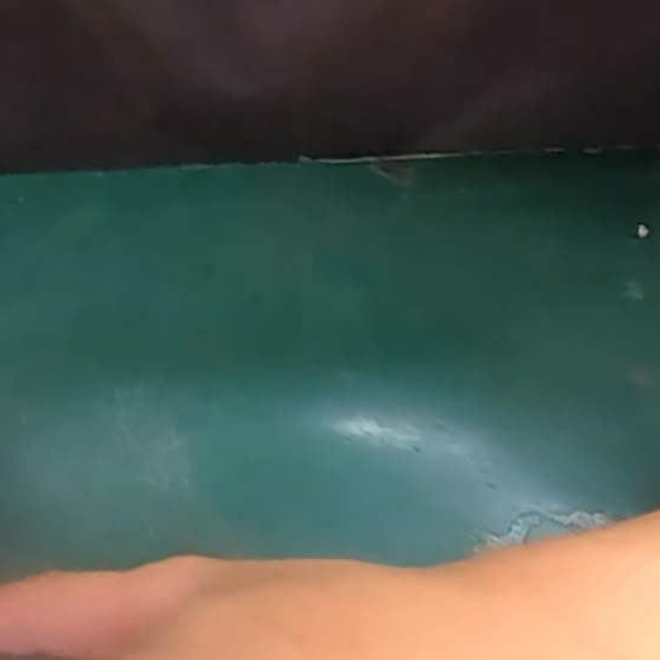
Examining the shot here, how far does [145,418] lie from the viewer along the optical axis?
0.654 ft

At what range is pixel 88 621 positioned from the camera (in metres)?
0.144

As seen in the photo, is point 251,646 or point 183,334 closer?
point 251,646

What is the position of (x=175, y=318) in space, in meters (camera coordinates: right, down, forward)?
(-0.051, -0.004, 0.221)

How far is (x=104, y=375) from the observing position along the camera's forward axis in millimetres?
208

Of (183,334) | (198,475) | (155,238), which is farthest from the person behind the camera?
(155,238)

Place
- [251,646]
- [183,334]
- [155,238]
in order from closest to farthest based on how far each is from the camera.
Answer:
1. [251,646]
2. [183,334]
3. [155,238]

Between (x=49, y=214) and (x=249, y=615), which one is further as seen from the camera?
(x=49, y=214)

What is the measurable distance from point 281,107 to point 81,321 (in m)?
0.107

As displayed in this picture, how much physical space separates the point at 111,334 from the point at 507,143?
0.165 m

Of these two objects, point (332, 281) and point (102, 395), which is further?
point (332, 281)

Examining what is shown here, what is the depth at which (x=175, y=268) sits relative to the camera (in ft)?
0.771

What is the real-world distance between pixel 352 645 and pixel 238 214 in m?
0.167

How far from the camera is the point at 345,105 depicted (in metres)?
0.265

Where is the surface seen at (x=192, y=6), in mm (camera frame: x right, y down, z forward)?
(-47, -105, 237)

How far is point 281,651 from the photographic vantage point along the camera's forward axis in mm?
115

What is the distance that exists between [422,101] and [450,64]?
0.64 inches

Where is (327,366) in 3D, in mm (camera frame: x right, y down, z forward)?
(-2, 12, 218)

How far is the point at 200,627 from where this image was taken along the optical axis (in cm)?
11.9

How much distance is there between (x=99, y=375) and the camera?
208mm

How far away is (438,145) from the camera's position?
288mm

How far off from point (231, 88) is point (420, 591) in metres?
0.190
